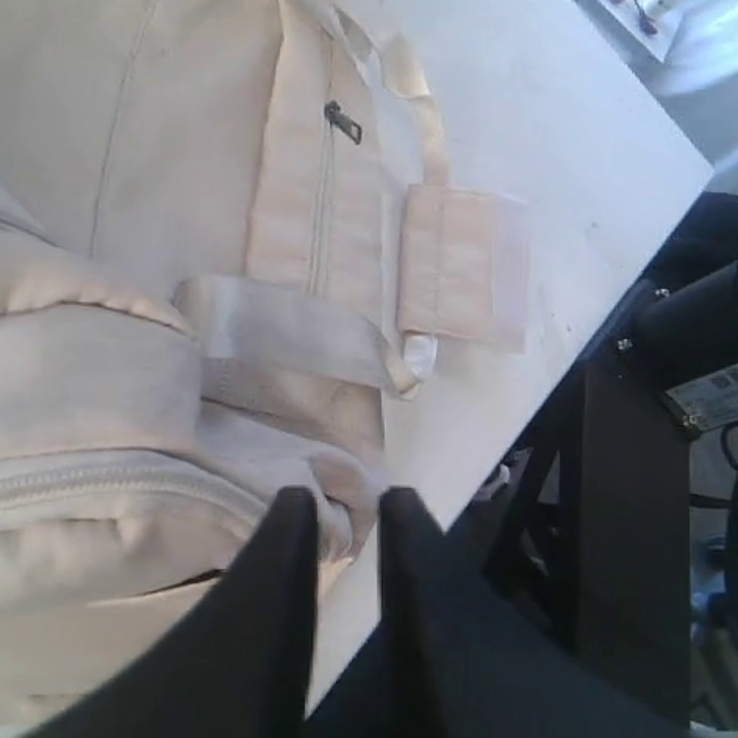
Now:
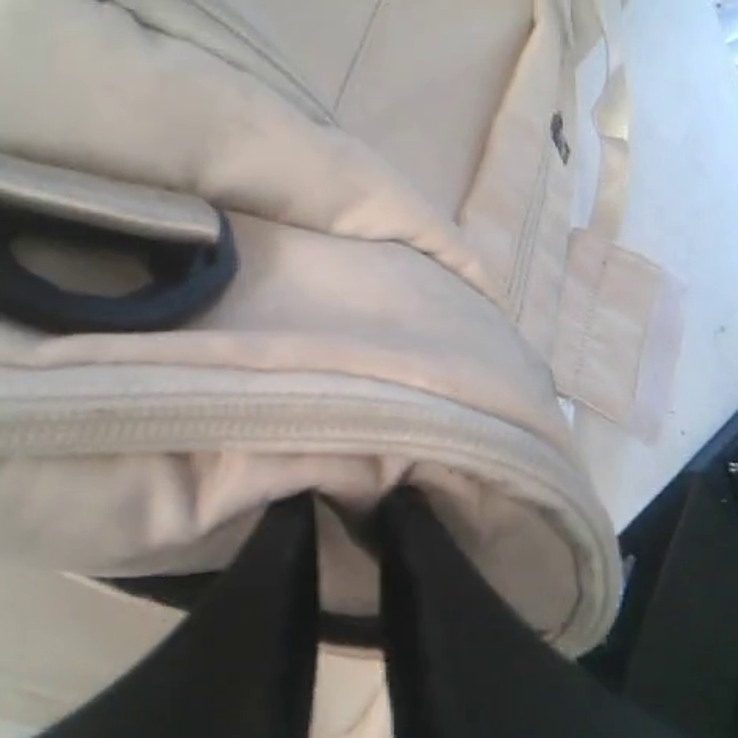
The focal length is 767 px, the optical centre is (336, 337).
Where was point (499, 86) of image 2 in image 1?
[262, 99]
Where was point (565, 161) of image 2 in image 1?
[358, 138]
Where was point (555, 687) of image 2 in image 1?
on the gripper
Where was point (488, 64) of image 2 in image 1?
[246, 85]
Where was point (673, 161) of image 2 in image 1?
[507, 91]
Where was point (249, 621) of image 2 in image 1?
on the gripper
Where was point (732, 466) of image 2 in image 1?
[620, 344]
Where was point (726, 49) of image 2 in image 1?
out of view
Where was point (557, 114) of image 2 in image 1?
[330, 104]
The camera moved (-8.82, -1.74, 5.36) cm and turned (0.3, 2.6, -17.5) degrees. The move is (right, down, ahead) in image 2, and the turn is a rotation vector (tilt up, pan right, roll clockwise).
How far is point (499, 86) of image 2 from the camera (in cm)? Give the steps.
Same point in image 1: (262, 99)
Lens distortion: small
Without the rotation = (262, 99) rotated by (-0.3, -2.6, 17.5) degrees = (302, 86)
Shift in x = 302 - 499 = -197 px
Pixels from centre = 302 - 336 = -34 px
Depth = (focal length * move right - pixels from centre * move ahead) / shift = (767 * (-8.82) - (-34) * 5.36) / (-197) = (-6764.94 - (-182.24)) / (-197) = -6582.7 / (-197) = 33.4 cm
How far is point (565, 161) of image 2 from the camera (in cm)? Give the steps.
Same point in image 1: (358, 138)
Lens distortion: small
Without the rotation = (358, 138) rotated by (-0.3, -2.6, 17.5) degrees = (382, 153)
Shift in x = 382 - 565 = -183 px
Pixels from centre = 382 - 336 = 46 px
Depth = (focal length * move right - pixels from centre * move ahead) / shift = (767 * (-8.82) - 46 * 5.36) / (-183) = (-6764.94 - 246.56) / (-183) = -7011.5 / (-183) = 38.3 cm
